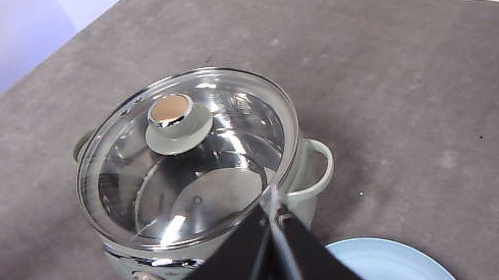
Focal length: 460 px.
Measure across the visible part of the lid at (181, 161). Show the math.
Real size ≈ 23.6 cm
Edges: (104, 235), (267, 80)
Size in pixels = √((267 − 104)² + (235 − 80)²) = 225 px
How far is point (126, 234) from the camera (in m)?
0.444
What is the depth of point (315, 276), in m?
0.088
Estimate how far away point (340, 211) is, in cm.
54.9
